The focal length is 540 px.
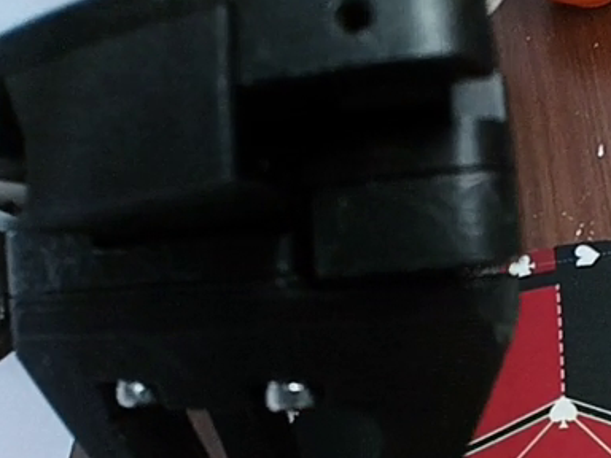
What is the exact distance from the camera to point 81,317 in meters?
0.065

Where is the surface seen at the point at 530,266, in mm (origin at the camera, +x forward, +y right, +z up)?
(303, 136, -22)

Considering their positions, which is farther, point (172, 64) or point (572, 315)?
point (572, 315)

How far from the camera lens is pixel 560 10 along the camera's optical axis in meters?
0.386

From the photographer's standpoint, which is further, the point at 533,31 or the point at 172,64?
the point at 533,31

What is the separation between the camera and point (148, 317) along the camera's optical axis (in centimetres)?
6.2

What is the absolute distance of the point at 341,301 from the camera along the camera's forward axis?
0.183 feet

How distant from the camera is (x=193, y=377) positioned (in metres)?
0.062

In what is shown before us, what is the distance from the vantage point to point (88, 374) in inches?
2.61

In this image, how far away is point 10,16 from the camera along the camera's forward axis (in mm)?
534

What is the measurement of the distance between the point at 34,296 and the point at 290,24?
0.171ft

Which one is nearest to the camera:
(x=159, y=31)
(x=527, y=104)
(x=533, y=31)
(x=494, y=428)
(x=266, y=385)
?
(x=159, y=31)

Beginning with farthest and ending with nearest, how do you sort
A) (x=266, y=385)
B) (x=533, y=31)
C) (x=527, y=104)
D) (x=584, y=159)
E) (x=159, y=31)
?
(x=533, y=31)
(x=527, y=104)
(x=584, y=159)
(x=266, y=385)
(x=159, y=31)

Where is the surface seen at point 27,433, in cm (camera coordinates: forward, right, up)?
(48.1, -29.4, -20.6)

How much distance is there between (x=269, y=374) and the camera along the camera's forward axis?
0.060 metres

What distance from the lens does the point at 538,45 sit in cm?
38.3

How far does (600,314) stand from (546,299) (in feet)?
0.112

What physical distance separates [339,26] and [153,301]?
0.133 feet

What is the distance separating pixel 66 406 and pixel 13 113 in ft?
0.140

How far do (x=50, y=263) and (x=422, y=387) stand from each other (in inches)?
1.95

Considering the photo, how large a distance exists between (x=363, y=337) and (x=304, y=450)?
31.3cm

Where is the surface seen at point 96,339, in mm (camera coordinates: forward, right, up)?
(65, -27, -14)

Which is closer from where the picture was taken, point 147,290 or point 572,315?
point 147,290
